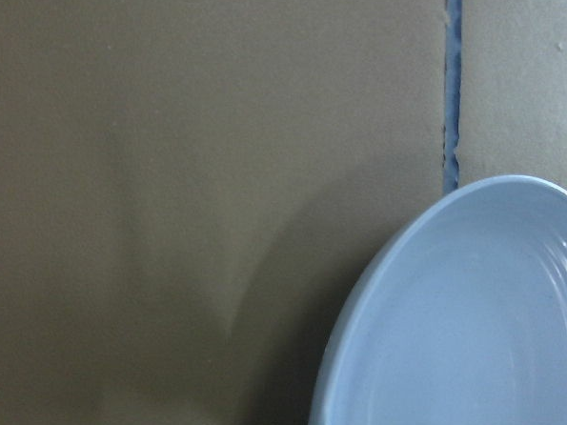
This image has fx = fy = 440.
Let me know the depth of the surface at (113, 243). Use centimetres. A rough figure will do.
14 centimetres.
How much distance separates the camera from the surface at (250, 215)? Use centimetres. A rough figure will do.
16 centimetres.
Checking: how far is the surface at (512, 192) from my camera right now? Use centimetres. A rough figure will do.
20 centimetres.
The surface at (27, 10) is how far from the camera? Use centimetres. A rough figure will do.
13 centimetres.
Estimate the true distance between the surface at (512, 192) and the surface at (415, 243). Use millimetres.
54 millimetres.
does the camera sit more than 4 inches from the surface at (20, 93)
Yes.
